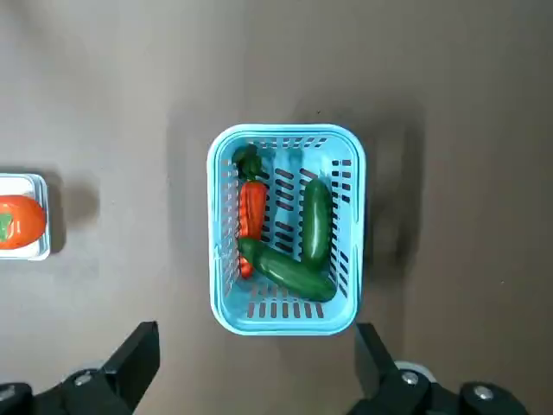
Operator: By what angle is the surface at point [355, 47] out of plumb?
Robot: 90 deg.
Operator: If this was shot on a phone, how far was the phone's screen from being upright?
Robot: 83 deg.
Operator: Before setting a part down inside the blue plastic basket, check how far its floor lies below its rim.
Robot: 15.2 centimetres.
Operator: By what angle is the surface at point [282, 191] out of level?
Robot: 2 deg.
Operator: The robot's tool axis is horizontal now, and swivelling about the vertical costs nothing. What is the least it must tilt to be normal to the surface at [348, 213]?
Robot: 5 deg.
